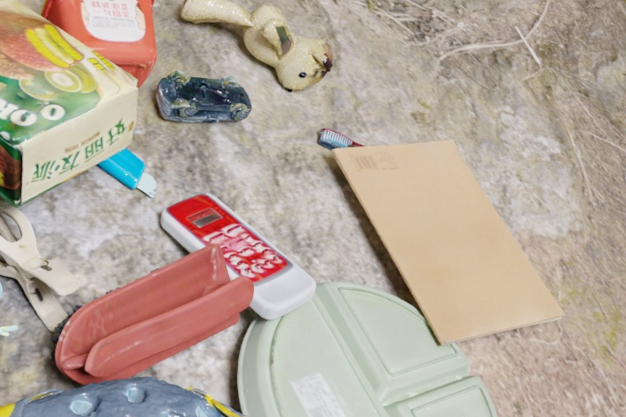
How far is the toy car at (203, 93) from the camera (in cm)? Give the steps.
Edges: (155, 95), (251, 105)
Actual span across the line of sight ≈ 8.6 cm
Apparent span = √((251 − 155)² + (105 − 95)²) = 97 px
Focal length ≈ 810 px
Distance from the camera = focal length × actual span ÷ apparent span = 810 × 8.6 ÷ 97 = 71.8 cm
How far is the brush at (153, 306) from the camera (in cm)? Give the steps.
Edges: (59, 370), (246, 278)
Actual span across the line of sight ≈ 14.3 cm
Apparent span = √((246 − 59)² + (370 − 278)²) = 208 px
Distance from the camera = focal length × actual span ÷ apparent span = 810 × 14.3 ÷ 208 = 55.7 cm
